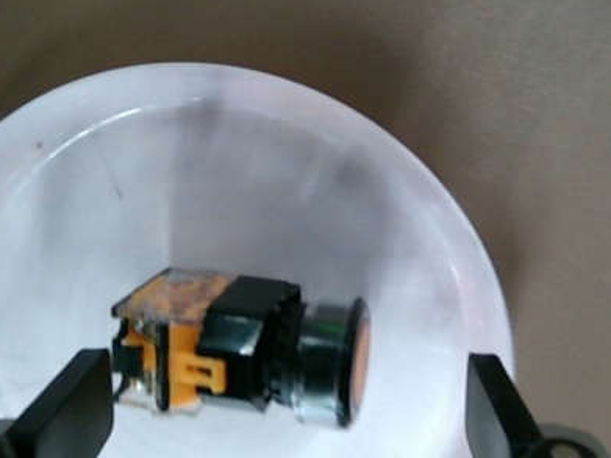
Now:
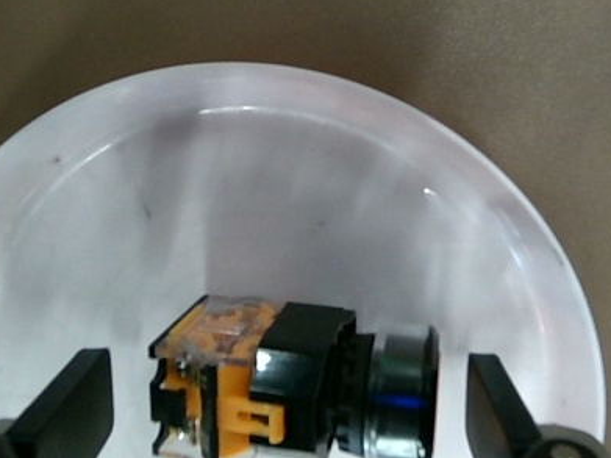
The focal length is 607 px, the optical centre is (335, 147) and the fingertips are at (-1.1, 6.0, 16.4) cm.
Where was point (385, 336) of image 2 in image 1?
[316, 305]
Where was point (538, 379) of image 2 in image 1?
[456, 348]
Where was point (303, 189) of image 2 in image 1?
[257, 175]
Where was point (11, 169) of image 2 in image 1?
out of view
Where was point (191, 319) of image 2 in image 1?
[153, 287]
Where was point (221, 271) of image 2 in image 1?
[183, 246]
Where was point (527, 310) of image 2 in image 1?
[449, 289]
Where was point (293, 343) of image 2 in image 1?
[237, 308]
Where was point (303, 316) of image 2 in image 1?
[250, 287]
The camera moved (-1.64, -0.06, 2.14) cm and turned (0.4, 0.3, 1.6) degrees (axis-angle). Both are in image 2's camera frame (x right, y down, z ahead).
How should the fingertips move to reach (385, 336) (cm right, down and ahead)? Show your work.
Same point in image 1: (316, 305)
Lens distortion: small
Corrected for the turn = (316, 305) rotated by (-0.4, -0.3, -1.6) degrees = (317, 310)
Disparity in x = 317 - 385 = -68 px
Pixels from centre = 317 - 335 = -18 px
Depth = (focal length · move right - pixels from centre · move ahead) / disparity = (607 · (-1.64) - (-18) · 2.14) / (-68) = (-995.48 - (-38.52)) / (-68) = -956.96 / (-68) = 14.1 cm
Right of the camera = (x - centre x) · depth / focal length = (385 - 335) · 14.1 / 607 = 1.2 cm
Down from the camera = (y - centre y) · depth / focal length = (336 - 147) · 14.1 / 607 = 4.4 cm
Offset = (right, down, depth) - fingertips = (1.2, 4.4, 14.1) - (-1.1, 6.0, 16.4) = (2.3, -1.6, -2.3) cm
Would the fingertips close on that exact spot? maybe
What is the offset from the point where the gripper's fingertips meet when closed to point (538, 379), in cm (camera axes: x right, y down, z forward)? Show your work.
Same point in image 1: (456, 348)
Lens distortion: small
Corrected for the turn = (456, 348) rotated by (-0.4, -0.3, -1.6) degrees = (459, 349)
Disparity in x = 459 - 538 = -79 px
Pixels from centre = 459 - 335 = 124 px
Depth = (focal length · move right - pixels from centre · move ahead) / disparity = (607 · (-1.64) - 124 · 2.14) / (-79) = (-995.48 - 265.36) / (-79) = -1260.84 / (-79) = 16.0 cm
Right of the camera = (x - centre x) · depth / focal length = (538 - 335) · 16.0 / 607 = 5.4 cm
Down from the camera = (y - centre y) · depth / focal length = (379 - 147) · 16.0 / 607 = 6.1 cm
Offset = (right, down, depth) - fingertips = (5.4, 6.1, 16.0) - (-1.1, 6.0, 16.4) = (6.5, 0.1, -0.4) cm
Would the fingertips close on that exact spot? no
